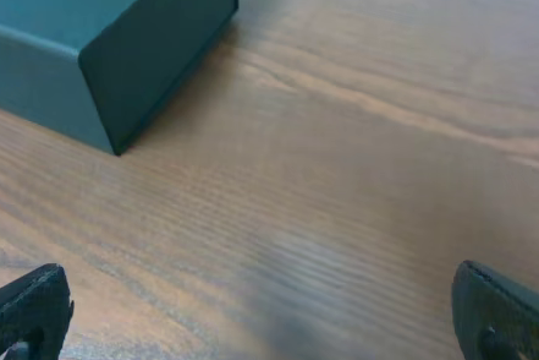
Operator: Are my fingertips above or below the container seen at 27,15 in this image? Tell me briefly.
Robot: In the image, the fingertips are below the container seen at 27,15.
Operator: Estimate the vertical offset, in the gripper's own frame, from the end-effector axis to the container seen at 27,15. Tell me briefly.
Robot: The gripper should go 1.9 in up.
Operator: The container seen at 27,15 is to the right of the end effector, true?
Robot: No.
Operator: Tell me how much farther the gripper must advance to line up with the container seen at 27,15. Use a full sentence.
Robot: The approach-axis offset between the TCP and the container seen at 27,15 is 5.7 in.
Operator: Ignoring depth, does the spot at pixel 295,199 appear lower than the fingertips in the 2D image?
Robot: No.
